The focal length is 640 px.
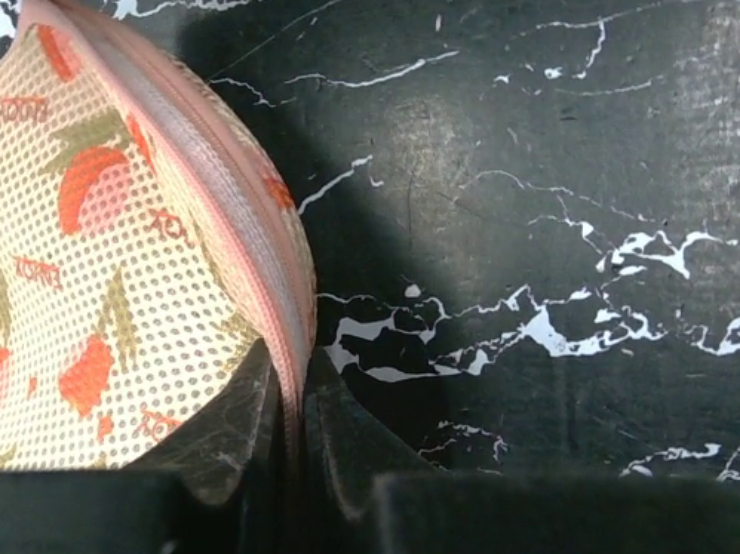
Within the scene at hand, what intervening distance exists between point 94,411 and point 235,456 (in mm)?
98

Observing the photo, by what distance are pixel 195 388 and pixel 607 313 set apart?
4.44 inches

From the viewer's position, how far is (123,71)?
0.496 ft

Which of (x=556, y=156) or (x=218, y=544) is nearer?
(x=218, y=544)

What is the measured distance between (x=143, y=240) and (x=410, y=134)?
85mm

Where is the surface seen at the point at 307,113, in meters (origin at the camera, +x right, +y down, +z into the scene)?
(-0.020, -0.052, 0.202)

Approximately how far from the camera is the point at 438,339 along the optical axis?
19.5 centimetres

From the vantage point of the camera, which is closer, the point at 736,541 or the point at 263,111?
the point at 736,541

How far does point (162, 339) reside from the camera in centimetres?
15.5

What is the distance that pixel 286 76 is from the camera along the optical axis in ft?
0.668

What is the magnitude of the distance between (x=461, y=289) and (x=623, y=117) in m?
0.063

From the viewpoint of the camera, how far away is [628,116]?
180 millimetres

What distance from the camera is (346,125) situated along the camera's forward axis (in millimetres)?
199

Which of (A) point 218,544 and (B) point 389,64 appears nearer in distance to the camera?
(A) point 218,544

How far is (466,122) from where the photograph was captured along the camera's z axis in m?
0.190

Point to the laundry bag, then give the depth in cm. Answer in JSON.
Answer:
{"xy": [86, 264], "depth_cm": 16.4}

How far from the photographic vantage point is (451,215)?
19.3 centimetres

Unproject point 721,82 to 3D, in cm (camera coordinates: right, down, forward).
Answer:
(8.9, -5.0, 17.4)
